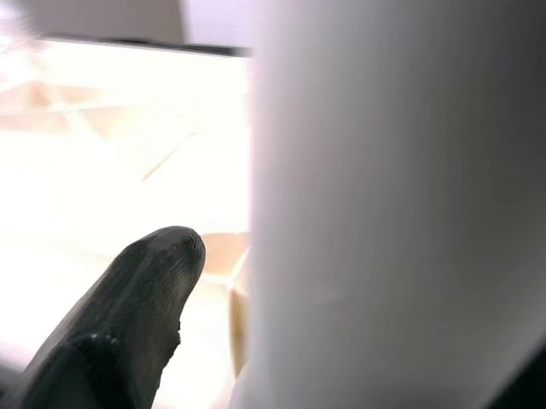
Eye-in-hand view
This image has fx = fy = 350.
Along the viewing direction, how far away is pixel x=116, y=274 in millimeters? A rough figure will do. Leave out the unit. 67
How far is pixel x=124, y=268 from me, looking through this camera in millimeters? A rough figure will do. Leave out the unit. 68
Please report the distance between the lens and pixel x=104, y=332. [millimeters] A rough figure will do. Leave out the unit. 57
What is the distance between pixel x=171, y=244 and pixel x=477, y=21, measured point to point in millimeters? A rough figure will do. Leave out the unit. 81
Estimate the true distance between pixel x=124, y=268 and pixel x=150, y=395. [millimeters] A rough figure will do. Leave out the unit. 27
